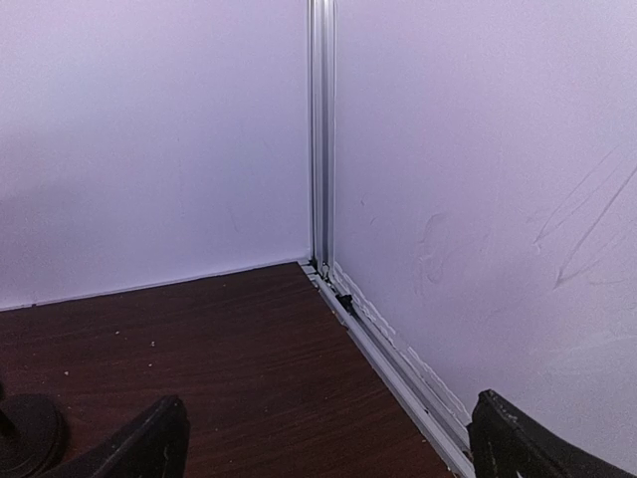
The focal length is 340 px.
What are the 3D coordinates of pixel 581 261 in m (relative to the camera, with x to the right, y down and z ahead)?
(0.159, 0.015, 0.166)

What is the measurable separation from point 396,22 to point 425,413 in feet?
1.253

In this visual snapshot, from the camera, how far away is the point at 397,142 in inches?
13.47

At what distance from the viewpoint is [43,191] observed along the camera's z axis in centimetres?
36.6

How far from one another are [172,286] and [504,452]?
46.7 centimetres

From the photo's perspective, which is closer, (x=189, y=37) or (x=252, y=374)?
(x=252, y=374)

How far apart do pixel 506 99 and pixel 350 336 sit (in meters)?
0.290

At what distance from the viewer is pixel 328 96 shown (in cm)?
46.0

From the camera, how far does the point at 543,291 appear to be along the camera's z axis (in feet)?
0.643

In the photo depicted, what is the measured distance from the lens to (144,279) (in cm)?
47.5

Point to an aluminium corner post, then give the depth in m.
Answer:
[320, 128], 0.483 m

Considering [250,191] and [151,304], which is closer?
[151,304]

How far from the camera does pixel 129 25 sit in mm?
336

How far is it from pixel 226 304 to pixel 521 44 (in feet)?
1.370

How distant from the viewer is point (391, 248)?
0.385 m

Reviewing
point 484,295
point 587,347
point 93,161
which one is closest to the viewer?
point 587,347

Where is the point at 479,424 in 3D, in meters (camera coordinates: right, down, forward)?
(0.048, 0.058, 0.086)

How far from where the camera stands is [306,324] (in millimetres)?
388
